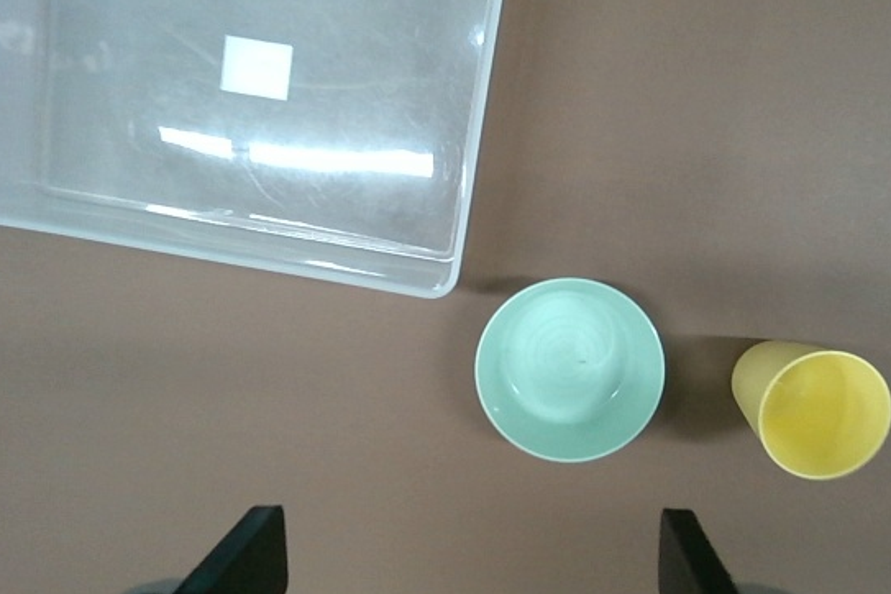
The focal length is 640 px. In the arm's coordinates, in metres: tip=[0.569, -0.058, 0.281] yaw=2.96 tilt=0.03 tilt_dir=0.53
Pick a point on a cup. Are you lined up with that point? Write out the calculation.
Cup: pixel (814, 404)
Going straight down, the gripper lands at: (507, 351)
Error right in the picture ≈ 0.208 m
Error up in the picture ≈ -0.037 m
Picture right, in the arm's axes = (cos(yaw), sin(yaw)) = (cos(2.96), sin(2.96)) = (-0.984, 0.181)
Picture up, in the arm's axes = (-sin(yaw), cos(yaw)) = (-0.181, -0.984)
Move = error right × picture right + error up × picture up = 0.208 × (-0.984, 0.181) + (-0.037) × (-0.181, -0.984) = (-0.198, 0.074) m
Goal = tip + move = (0.569, -0.058) + (-0.198, 0.074) = (0.371, 0.016) m
Distance to move = √((-0.198)² + 0.074²) = 0.211 m
Lined up (within 0.02 m)? 0.211 ≥ 0.02, so no
